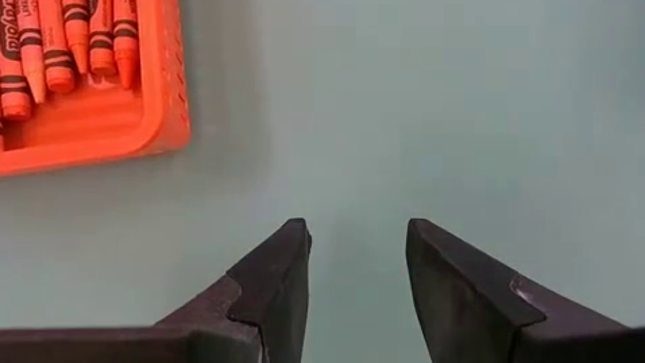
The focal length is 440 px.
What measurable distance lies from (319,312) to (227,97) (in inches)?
3.13

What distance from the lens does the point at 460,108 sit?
5.91 inches

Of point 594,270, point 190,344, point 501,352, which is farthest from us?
point 594,270

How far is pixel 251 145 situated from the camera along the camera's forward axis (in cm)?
15.1

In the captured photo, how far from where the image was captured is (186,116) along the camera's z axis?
0.466 ft

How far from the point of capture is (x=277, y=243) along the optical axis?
0.09 m

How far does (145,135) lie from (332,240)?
0.07 m

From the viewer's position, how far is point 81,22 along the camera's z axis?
14.9cm

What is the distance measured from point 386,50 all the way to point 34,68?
0.12 m

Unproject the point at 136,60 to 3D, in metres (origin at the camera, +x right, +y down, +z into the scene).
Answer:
(-0.065, -0.042, 0.150)

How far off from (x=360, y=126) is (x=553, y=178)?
0.07 metres

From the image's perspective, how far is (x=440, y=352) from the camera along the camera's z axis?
0.09 meters

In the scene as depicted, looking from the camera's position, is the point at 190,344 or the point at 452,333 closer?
the point at 190,344

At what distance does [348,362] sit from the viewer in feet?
0.46

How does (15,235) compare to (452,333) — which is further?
(15,235)

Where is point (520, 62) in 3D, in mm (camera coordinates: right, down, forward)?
(69, -42, 151)

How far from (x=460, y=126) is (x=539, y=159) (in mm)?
28

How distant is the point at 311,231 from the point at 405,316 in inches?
1.61

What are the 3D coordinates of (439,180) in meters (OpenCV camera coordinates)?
(0.039, -0.001, 0.147)

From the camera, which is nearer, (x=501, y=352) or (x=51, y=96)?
(x=501, y=352)

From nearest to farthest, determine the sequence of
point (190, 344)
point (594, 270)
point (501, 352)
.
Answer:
point (190, 344), point (501, 352), point (594, 270)

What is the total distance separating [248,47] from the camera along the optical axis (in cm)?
15.5

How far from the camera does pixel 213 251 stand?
14.7 cm
